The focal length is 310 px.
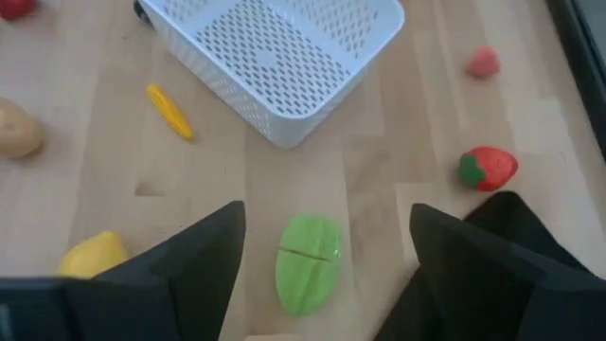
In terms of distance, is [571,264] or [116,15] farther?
[116,15]

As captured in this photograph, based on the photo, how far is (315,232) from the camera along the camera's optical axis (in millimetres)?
242

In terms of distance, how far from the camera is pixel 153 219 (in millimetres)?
260

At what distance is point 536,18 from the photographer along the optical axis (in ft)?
1.245

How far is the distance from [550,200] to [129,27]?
46.7 cm

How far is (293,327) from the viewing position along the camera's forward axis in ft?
0.807

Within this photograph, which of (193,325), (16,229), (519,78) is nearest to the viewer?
(193,325)

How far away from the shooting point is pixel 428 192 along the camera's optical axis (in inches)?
11.62

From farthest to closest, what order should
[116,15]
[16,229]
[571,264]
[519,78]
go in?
[519,78] > [116,15] > [571,264] > [16,229]

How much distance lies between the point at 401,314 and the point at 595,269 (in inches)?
8.03

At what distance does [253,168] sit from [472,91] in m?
0.255

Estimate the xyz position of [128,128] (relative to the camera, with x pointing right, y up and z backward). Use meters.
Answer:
(-0.161, 0.037, -0.281)

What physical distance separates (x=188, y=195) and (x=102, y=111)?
0.385 feet

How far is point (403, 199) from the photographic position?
29.0 cm

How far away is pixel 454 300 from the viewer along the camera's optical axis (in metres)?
0.083

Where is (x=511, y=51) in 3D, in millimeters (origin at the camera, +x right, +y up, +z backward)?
(250, 139, -361)

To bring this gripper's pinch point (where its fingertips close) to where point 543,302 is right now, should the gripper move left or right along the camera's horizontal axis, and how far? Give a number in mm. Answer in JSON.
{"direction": "right", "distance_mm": 35}

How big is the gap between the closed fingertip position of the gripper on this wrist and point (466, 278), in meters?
0.046

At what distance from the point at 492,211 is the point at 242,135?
0.812ft

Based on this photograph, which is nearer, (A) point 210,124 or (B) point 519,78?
(A) point 210,124

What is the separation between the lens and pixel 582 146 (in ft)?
1.086

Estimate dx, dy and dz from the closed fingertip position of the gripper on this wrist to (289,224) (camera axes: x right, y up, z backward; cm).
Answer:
(-2.1, -2.8, -14.2)

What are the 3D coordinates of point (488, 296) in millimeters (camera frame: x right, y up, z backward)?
(43, -30, -70)

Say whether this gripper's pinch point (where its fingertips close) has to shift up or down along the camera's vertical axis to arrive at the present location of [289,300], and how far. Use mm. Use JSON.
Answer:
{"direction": "down", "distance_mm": 82}

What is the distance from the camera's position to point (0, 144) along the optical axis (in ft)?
0.775

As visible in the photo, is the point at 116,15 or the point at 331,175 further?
the point at 116,15

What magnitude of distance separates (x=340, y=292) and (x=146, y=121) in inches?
9.20
